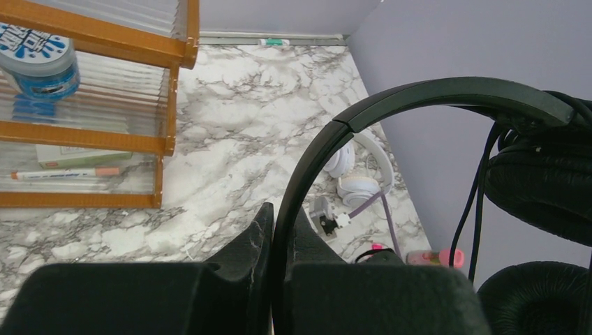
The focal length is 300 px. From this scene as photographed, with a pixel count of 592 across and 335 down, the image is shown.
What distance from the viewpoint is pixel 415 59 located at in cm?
75.4

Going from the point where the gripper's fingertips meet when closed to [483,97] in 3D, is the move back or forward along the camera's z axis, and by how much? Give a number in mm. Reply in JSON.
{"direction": "back", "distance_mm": 48}

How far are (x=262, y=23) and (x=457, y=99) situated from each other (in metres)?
0.69

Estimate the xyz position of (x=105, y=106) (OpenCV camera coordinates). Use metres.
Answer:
(-0.296, -0.099, 0.457)

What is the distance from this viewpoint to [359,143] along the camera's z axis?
2.527 ft

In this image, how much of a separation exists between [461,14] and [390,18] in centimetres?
18.7

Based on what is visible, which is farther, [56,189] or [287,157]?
[287,157]

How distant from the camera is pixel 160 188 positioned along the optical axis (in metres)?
0.47

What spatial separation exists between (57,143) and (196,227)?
0.25 m

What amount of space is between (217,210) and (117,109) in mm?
228

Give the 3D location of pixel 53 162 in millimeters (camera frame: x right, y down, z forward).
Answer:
(-332, -12, 404)

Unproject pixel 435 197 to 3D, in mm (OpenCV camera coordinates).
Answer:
(361, 71, 797)

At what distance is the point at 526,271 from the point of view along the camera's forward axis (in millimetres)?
152

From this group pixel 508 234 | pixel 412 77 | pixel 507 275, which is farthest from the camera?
pixel 412 77

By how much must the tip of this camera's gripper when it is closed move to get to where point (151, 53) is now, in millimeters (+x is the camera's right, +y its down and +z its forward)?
(-122, -122, 114)

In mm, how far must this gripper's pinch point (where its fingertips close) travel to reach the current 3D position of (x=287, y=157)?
503

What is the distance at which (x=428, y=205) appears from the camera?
80.8 centimetres

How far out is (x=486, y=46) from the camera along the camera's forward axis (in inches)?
24.43

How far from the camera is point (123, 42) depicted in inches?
9.79

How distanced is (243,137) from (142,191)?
212 millimetres

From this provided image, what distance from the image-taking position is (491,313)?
0.491 feet

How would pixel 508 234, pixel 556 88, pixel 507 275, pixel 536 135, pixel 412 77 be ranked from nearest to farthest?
1. pixel 536 135
2. pixel 507 275
3. pixel 556 88
4. pixel 508 234
5. pixel 412 77

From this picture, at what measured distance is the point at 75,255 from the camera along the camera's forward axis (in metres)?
0.42

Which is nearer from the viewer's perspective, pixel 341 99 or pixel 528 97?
pixel 528 97

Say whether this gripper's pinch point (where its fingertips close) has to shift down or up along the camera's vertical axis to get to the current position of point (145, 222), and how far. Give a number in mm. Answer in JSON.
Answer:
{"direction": "down", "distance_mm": 63}

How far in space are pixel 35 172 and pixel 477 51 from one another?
32.11 inches
